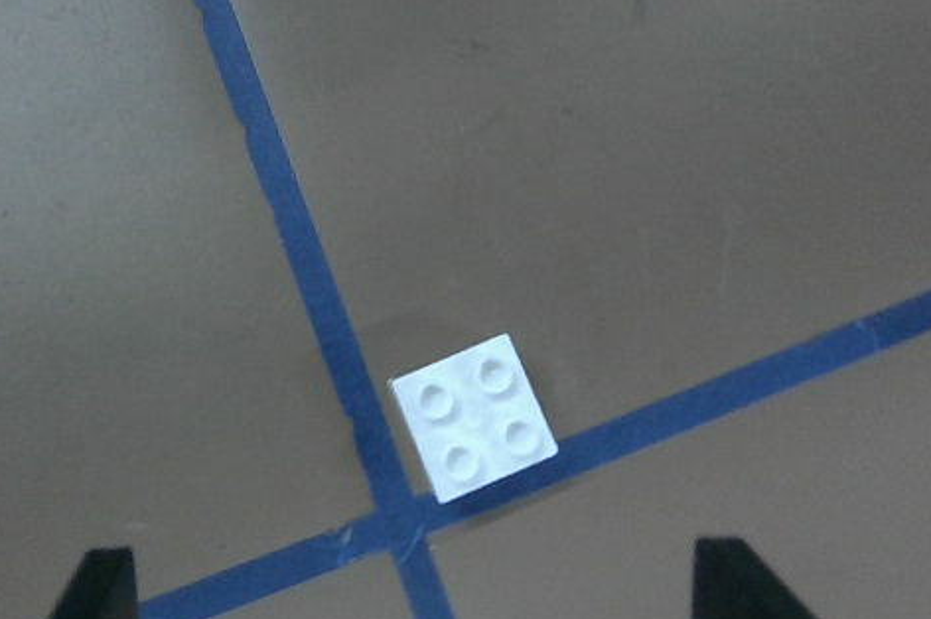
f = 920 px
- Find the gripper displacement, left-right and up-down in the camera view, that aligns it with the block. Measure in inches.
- 0.8in right, 0.3in up
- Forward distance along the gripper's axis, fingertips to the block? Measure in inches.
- 2.7in
